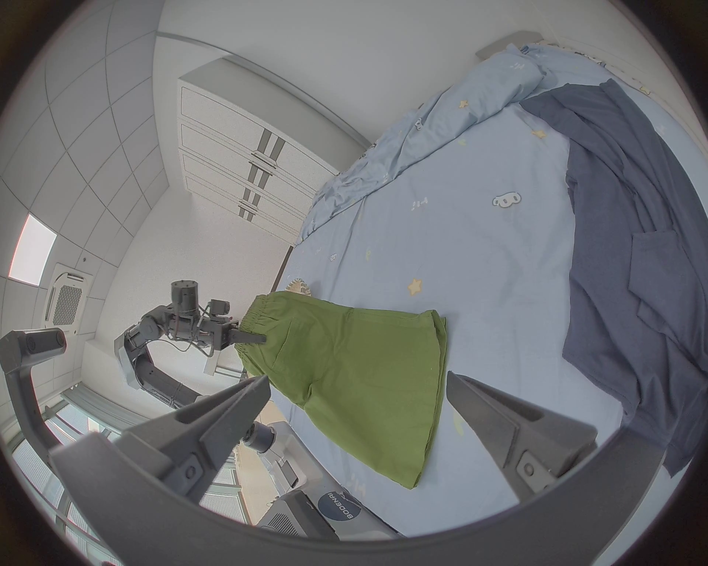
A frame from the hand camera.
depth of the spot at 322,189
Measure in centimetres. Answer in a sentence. The estimated depth of the spot at 322,189 from the camera is 130.2 cm.
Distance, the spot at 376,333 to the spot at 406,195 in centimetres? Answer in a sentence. In the real scene, the spot at 376,333 and the spot at 406,195 are separated by 41.0 cm, point to point.
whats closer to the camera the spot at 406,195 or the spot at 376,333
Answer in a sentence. Depth-wise, of the spot at 406,195 and the spot at 376,333, the nearer is the spot at 376,333.
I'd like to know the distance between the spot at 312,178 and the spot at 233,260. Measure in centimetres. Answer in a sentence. The straight-line distance between the spot at 312,178 and the spot at 233,260 is 257.4 cm.
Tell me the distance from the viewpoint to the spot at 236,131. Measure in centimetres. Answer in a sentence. Relative to the camera, the spot at 236,131 sits at a depth of 108.4 cm.
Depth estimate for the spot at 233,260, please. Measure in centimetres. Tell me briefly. The depth of the spot at 233,260 is 315.4 cm.
